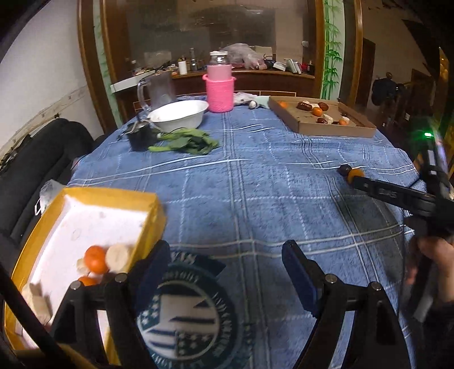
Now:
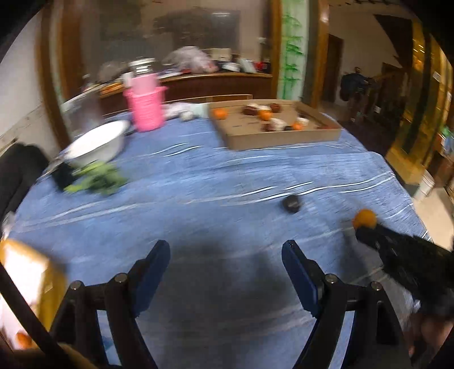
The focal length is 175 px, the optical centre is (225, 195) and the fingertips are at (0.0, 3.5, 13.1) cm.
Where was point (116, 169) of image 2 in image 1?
[208, 135]
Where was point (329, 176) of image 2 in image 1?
[368, 160]
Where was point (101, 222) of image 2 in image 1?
[203, 172]
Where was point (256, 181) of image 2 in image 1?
[321, 156]
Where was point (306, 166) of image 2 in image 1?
[352, 151]
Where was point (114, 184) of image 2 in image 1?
[208, 146]
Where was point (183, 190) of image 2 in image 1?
[270, 155]
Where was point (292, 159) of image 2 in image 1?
[343, 144]
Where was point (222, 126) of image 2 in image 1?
[290, 114]
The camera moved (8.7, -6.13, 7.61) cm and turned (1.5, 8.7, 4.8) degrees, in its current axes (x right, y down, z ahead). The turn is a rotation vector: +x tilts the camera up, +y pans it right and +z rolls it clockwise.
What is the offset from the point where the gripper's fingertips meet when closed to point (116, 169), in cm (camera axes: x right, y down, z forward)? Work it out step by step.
In image 1: (208, 135)
Lens distortion: too large to triangulate
Depth by eye: about 24.6 cm
Right of the camera: about -18.0 cm
Down from the camera: about -4.2 cm
Offset = (right, down, depth) - fingertips = (-18.0, -4.2, 24.6) - (0.0, 3.5, 13.1) = (-18.0, -7.7, 11.5) cm
Between the fingers? no
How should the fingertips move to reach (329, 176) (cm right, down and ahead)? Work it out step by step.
In image 1: (368, 160)
Lens distortion: too large to triangulate
Depth by eye: about 26.0 cm
Right of the camera: about 17.7 cm
Down from the camera: about -3.3 cm
Offset = (right, down, depth) - fingertips = (17.7, -3.3, 26.0) - (0.0, 3.5, 13.1) = (17.7, -6.8, 12.9) cm
Between the fingers? no
